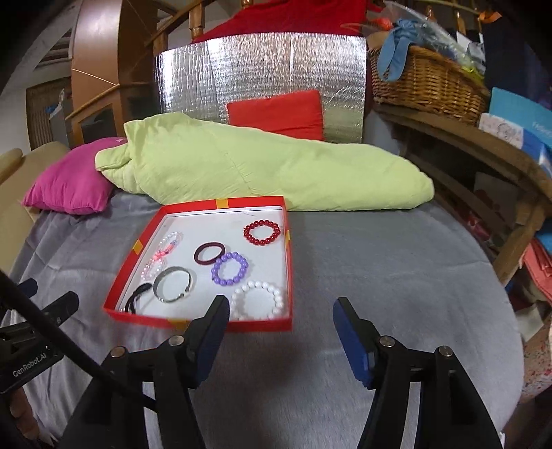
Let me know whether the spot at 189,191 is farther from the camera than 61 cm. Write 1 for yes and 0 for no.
0
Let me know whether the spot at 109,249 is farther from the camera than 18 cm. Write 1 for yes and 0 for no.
1
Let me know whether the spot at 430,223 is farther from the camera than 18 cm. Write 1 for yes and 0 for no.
1
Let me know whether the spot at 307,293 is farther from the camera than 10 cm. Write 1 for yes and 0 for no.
1
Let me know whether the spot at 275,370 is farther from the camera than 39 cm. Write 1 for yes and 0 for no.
0
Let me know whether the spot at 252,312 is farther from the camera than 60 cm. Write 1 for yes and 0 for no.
0
